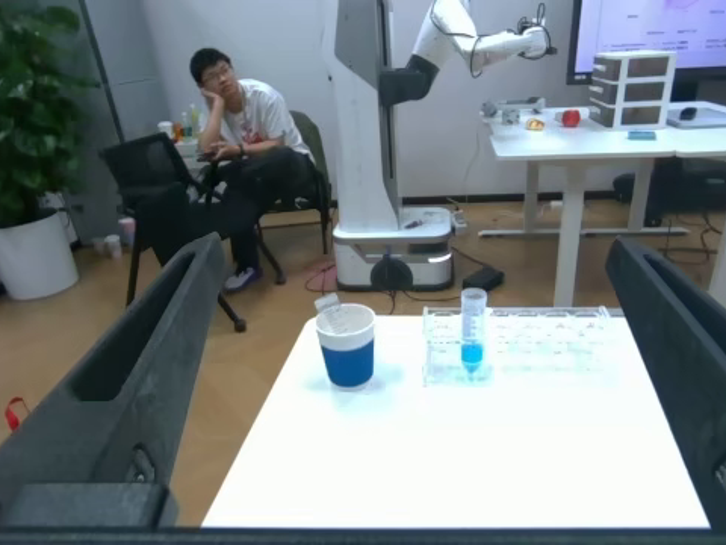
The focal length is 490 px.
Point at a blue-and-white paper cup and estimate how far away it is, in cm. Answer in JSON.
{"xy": [347, 320], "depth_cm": 62.8}
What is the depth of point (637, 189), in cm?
273.2
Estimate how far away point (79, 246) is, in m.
3.244
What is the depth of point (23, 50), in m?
2.279
